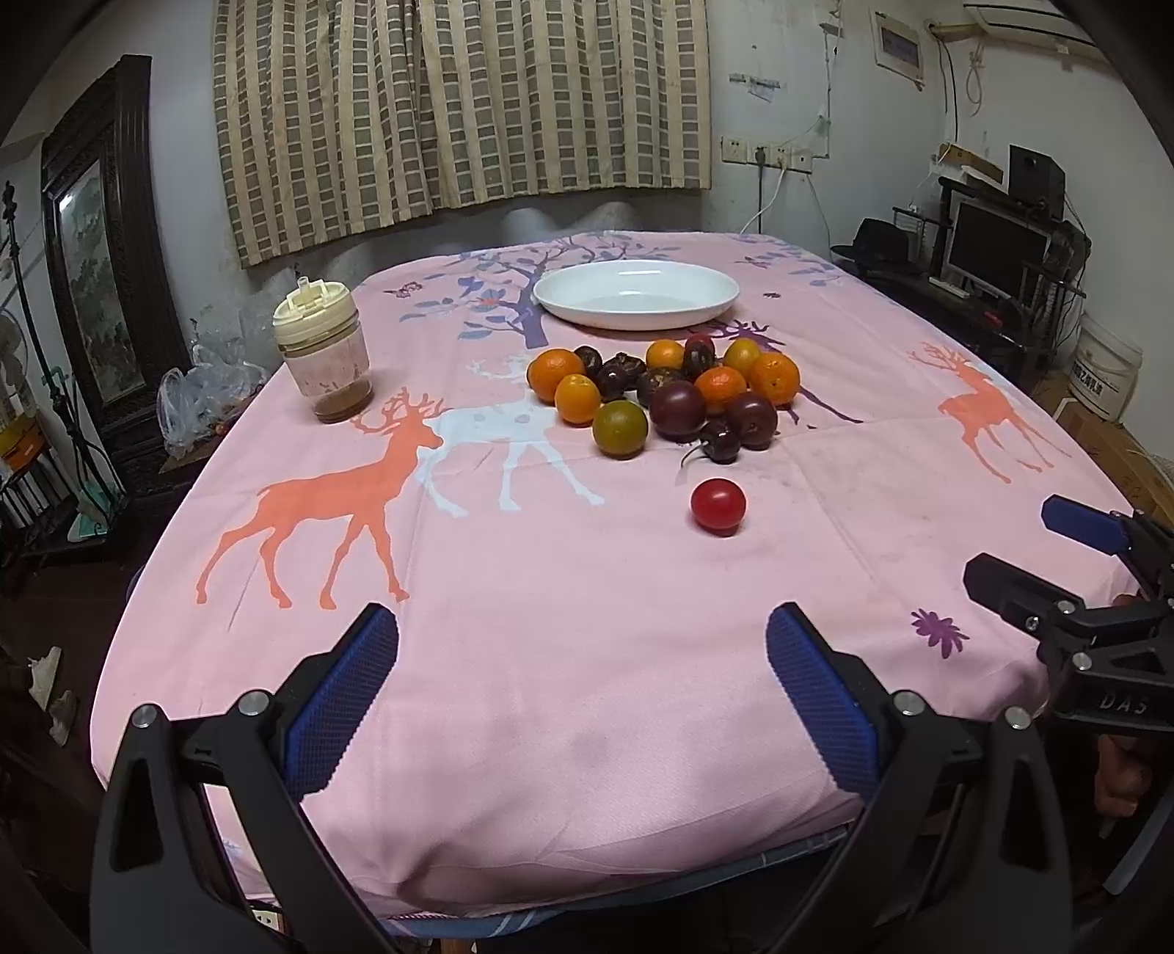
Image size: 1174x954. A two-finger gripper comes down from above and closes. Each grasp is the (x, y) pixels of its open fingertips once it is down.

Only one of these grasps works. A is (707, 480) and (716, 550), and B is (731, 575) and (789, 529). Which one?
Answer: A

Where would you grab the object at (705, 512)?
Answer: [[659, 520], [770, 508]]

